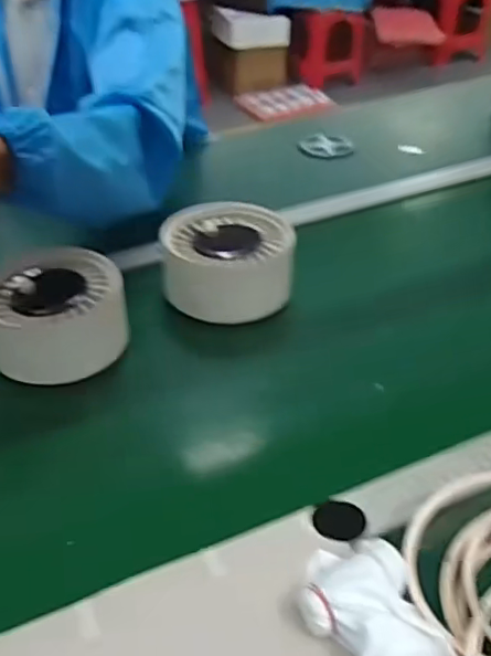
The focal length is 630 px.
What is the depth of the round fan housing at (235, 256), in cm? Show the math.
Endpoints: (161, 263), (294, 263)
Actual span ~ 14.7 cm
Span in pixels = 294 - 161 = 133 px
Depth = focal length * actual span / span in pixels = 630 * 14.7 / 133 = 69.6 cm
